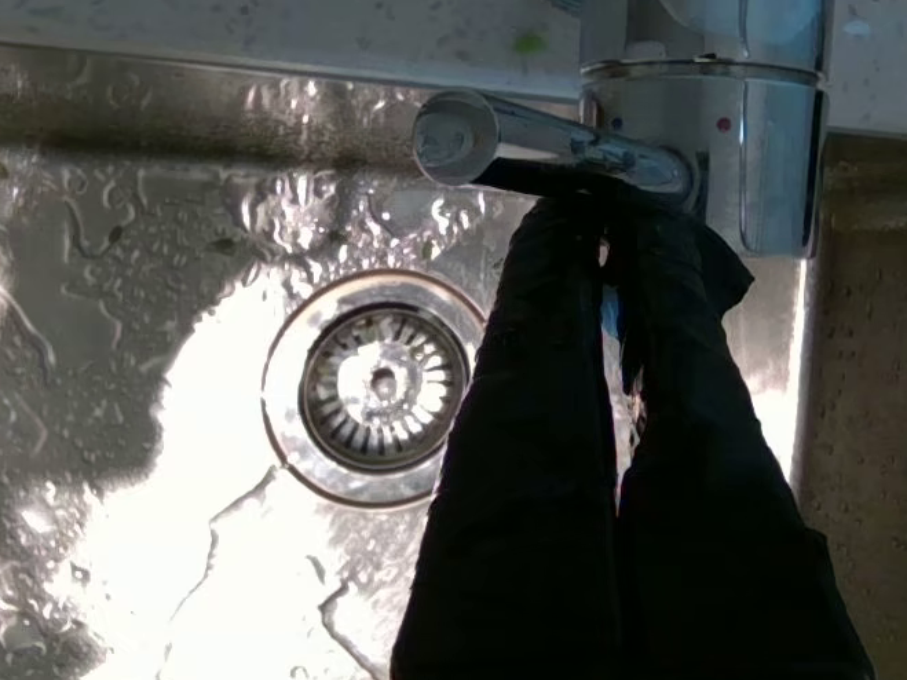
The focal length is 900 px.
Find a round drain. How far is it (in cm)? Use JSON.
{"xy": [373, 348], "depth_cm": 43.6}
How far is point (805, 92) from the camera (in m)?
0.158
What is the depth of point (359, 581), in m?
0.446
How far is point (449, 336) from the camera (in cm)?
44.8
